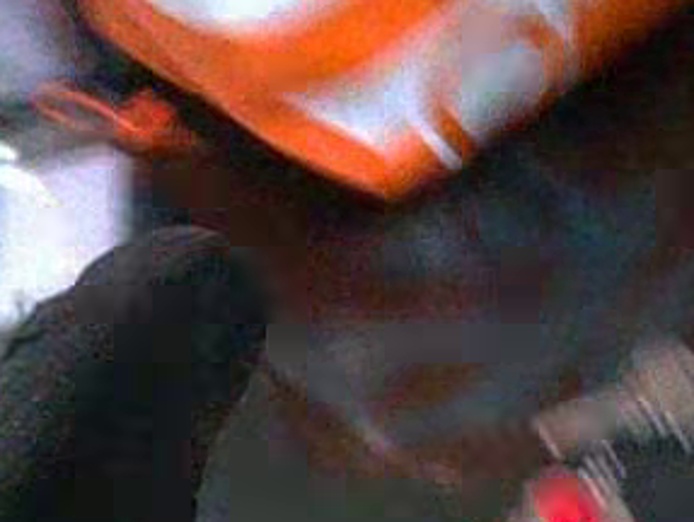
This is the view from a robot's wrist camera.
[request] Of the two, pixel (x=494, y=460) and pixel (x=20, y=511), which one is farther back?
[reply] Pixel (x=494, y=460).
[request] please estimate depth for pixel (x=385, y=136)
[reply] About 35.5 cm.
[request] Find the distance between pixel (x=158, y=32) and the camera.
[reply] About 34.5 cm.
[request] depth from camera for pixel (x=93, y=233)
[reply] About 39.2 cm.
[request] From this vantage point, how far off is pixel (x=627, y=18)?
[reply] About 37.0 cm.
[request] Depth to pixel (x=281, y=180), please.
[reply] About 39.0 cm.
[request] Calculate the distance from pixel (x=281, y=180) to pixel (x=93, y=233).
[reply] About 7.5 cm.
